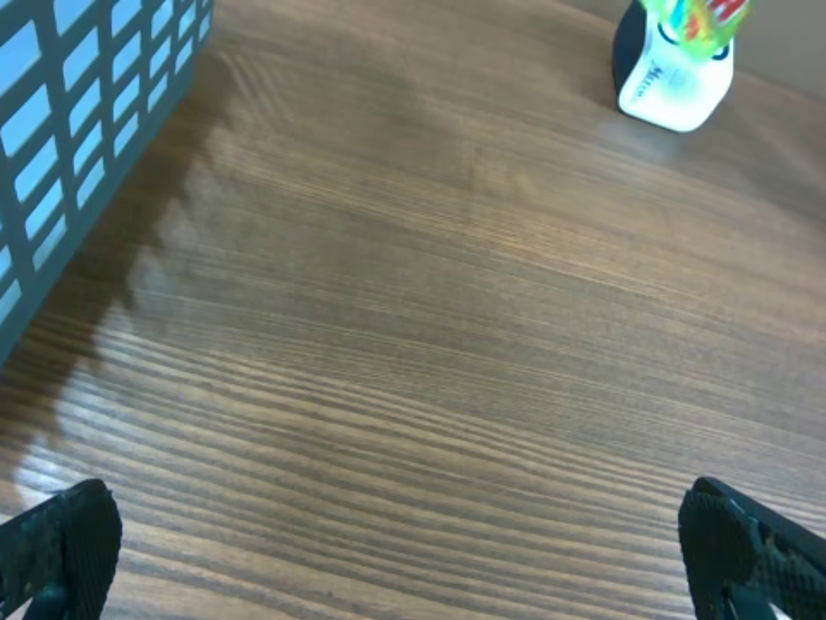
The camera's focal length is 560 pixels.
In the wrist view, the vertical jog that puts the tool tip in line with the grey-blue basket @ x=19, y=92 is 58 mm up.
In the pointing direction, the distance still to close between the jaws and the grey-blue basket is 113 mm.
Relative to my fingers, the grey-blue basket is on my left.
